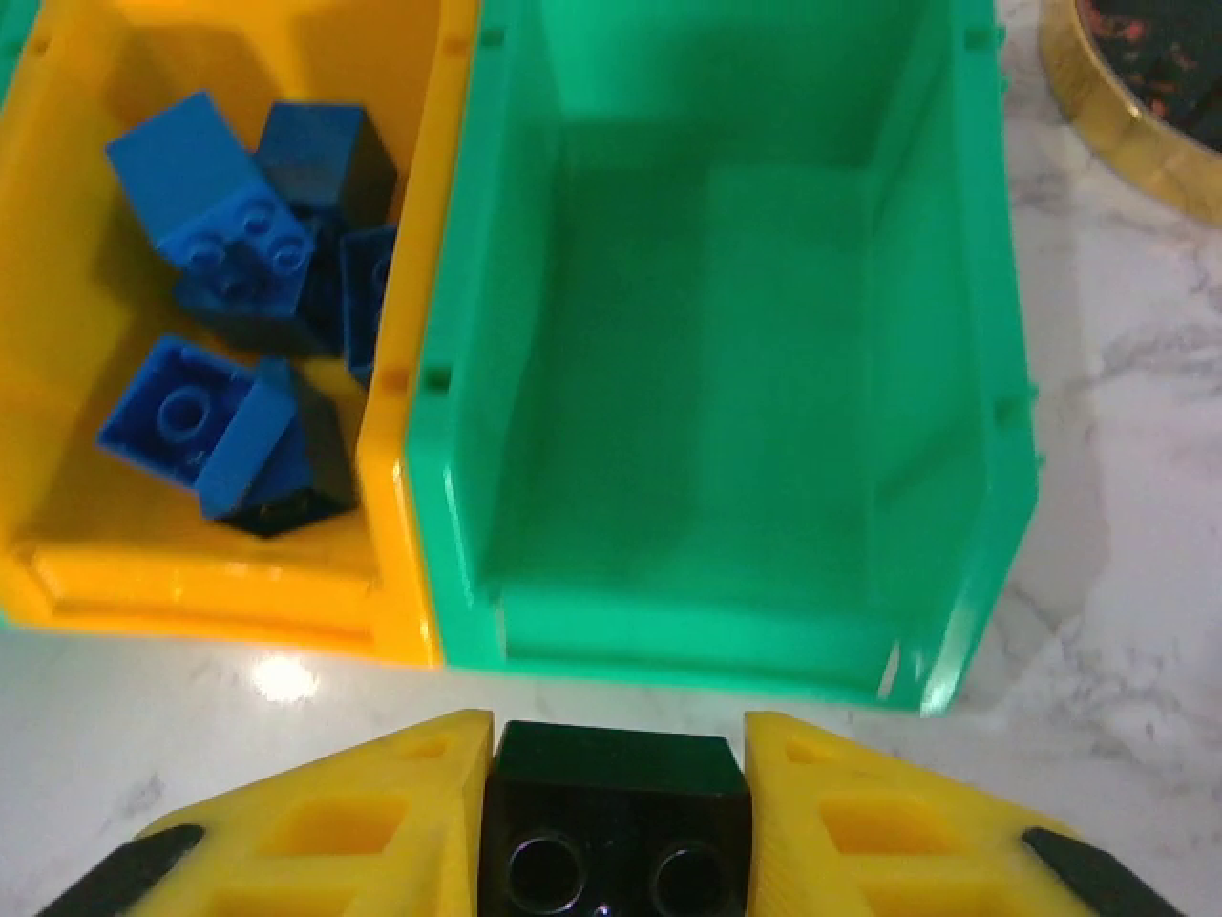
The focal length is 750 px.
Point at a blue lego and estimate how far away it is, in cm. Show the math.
Location: (367, 249)
Edge pixels: (346, 364), (369, 230)
Span in pixels = sqrt((369 - 346)**2 + (364 - 230)**2) = 136 px
True span ~ 4.2 cm
Depth = focal length * true span / span in pixels = 750 * 4.2 / 136 = 23.2 cm
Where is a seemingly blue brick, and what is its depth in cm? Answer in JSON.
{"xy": [319, 153], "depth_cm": 22.8}
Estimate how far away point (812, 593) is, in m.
0.209
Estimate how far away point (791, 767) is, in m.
0.076
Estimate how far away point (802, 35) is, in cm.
19.6
